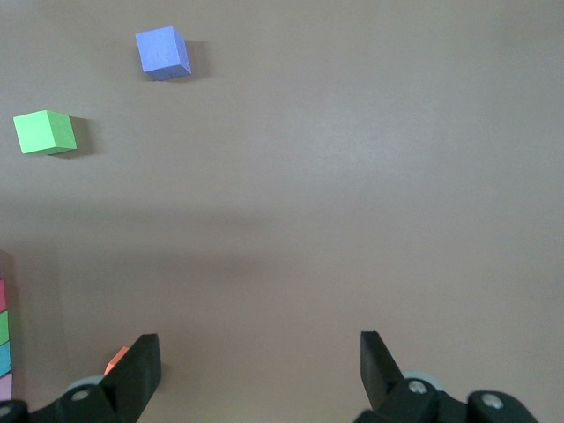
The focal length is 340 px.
Input: If a sideways scanning beam hits the green block located at x=44, y=131 after the blue block located at x=163, y=50, is it travelling toward the left or right?
Output: Left.
Input: If the green block located at x=44, y=131 were moved halfway toward the blue block located at x=163, y=50, would it then be left of the blue block located at x=163, y=50 in the camera's view?
Output: Yes.
Input: In pixel coordinates with the origin at the top-left and y increasing downward, which has the larger y value: the green block located at x=44, y=131 or the blue block located at x=163, y=50?
Output: The green block.
